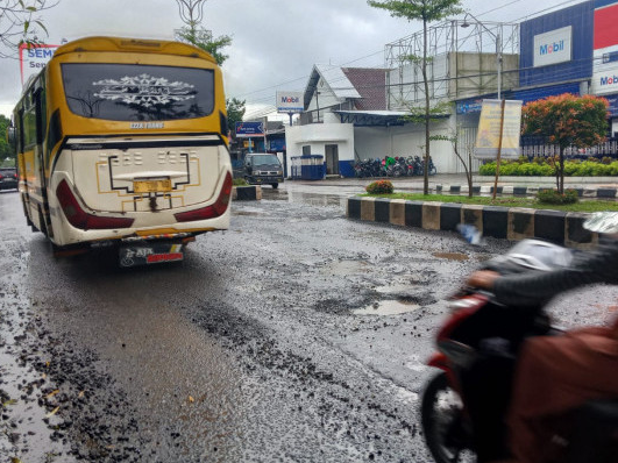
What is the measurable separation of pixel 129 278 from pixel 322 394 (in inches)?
196

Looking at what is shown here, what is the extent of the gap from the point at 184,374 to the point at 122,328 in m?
1.57

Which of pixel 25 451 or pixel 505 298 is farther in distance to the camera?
pixel 25 451

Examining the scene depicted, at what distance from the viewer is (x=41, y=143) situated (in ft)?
28.6

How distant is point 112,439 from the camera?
352 centimetres

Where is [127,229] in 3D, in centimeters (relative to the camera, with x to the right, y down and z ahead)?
(-248, -2, 806)

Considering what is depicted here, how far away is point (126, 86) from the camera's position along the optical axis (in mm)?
8032

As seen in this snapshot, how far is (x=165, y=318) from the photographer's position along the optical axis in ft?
20.3

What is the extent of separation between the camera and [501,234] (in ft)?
34.9

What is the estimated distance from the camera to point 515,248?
8.57ft

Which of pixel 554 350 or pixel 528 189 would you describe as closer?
pixel 554 350

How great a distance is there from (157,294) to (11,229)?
997 centimetres

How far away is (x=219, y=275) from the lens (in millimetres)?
8259

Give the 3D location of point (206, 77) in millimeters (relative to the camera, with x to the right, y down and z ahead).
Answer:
(-1497, -2254, 8648)

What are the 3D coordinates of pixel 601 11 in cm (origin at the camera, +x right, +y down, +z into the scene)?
(1560, -1177, 3132)

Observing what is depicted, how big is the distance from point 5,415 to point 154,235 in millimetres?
4464

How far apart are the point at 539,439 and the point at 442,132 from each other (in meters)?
38.8

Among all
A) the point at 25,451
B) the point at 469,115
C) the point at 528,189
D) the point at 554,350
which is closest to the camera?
the point at 554,350

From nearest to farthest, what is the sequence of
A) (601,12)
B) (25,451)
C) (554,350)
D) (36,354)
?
(554,350)
(25,451)
(36,354)
(601,12)

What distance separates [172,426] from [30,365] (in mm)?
1918

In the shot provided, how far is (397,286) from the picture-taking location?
7.07 meters

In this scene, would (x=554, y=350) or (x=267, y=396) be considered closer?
(x=554, y=350)

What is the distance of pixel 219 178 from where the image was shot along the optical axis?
28.4 feet
